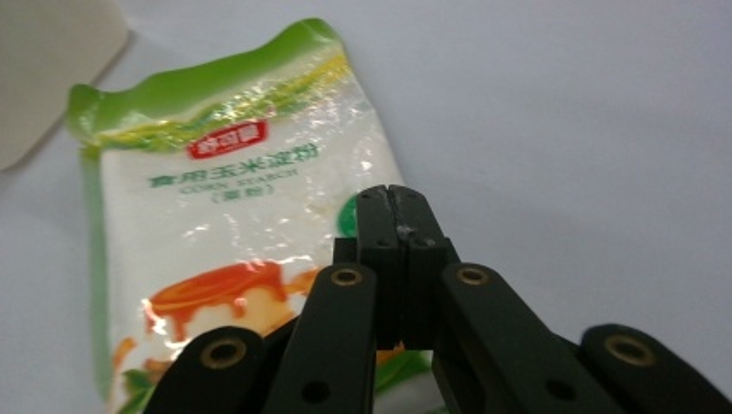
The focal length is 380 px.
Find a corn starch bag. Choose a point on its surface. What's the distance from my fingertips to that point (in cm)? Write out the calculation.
Where the fingertips would meet: at (395, 228), depth ≈ 11.2 cm
Corn starch bag: at (235, 150), depth ≈ 17.9 cm
Forward = object depth − fingertip depth = 17.9 − 11.2 = 6.7 cm
Right of the fingertips ≈ -7.1 cm
Down from the fingertips ≈ -3.3 cm
Straight-line distance = √(forward² + right² + down²) = √(6.7² + (-7.1)² + (-3.3)²) = 10.3 cm
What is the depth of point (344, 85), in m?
0.188
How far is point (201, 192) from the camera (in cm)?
15.7
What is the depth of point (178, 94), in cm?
19.8
